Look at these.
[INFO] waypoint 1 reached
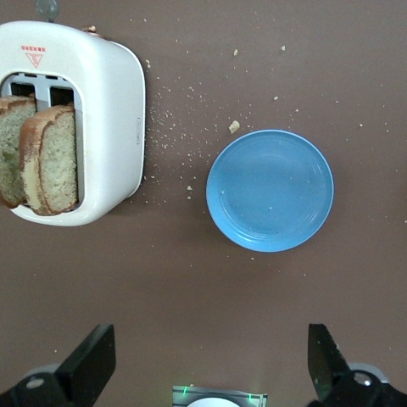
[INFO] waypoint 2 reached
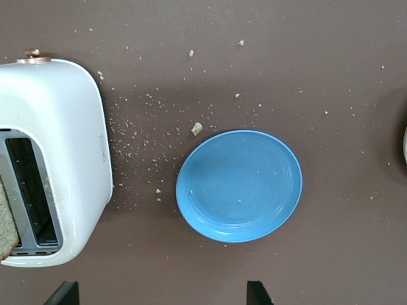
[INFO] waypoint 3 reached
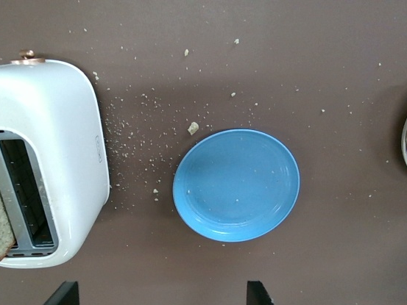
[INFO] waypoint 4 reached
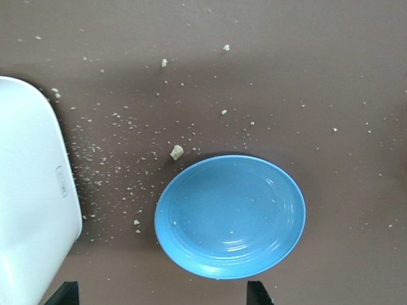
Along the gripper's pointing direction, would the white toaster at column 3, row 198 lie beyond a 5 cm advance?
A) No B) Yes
B
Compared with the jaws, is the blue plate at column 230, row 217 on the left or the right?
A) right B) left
A
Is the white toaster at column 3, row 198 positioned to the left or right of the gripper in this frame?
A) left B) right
A
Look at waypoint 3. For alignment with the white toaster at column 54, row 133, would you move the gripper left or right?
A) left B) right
A
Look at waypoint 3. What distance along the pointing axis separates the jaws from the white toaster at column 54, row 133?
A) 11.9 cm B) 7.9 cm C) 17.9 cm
A
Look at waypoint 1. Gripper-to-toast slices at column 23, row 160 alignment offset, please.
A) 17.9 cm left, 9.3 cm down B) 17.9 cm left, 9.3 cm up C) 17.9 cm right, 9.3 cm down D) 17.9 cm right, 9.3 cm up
B
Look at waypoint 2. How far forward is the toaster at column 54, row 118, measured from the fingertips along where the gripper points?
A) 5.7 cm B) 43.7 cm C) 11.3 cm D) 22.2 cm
C
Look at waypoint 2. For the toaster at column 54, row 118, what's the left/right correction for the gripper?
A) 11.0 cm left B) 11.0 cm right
A
